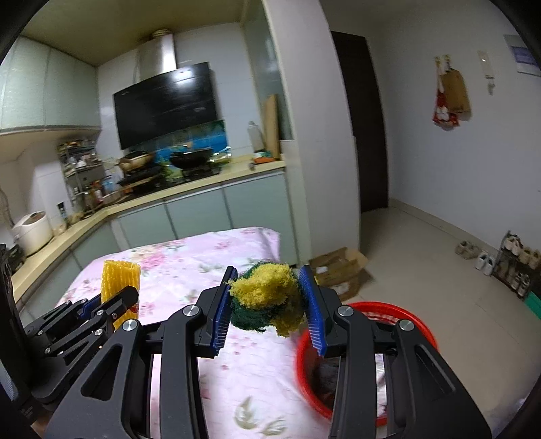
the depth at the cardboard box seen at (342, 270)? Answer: 1019 mm
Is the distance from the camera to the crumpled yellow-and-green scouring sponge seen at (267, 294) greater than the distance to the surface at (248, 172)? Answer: No
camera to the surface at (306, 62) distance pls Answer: 759 mm
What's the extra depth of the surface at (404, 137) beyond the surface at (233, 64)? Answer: 290 mm
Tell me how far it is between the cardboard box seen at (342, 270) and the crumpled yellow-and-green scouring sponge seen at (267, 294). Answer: 1038 mm
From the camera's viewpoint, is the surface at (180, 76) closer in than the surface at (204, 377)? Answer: No
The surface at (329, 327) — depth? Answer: 71 mm
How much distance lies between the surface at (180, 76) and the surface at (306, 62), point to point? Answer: 1027 mm
